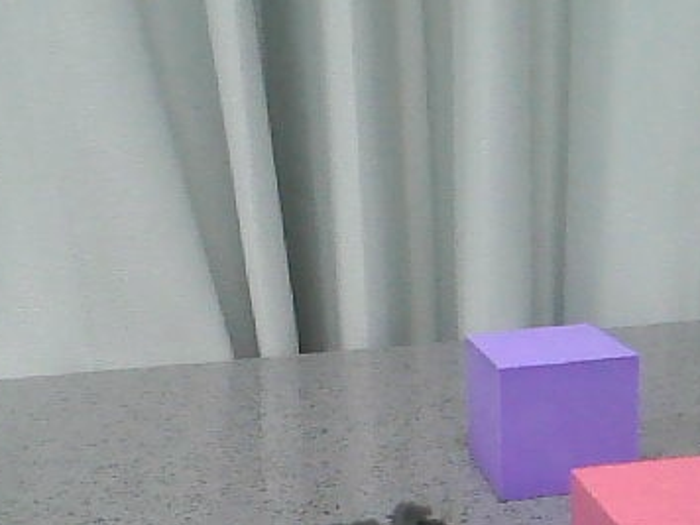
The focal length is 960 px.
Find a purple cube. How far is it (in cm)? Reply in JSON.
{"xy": [551, 390], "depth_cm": 40.0}
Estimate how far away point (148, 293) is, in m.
0.644
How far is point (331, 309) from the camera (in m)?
0.686
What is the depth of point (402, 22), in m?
0.638
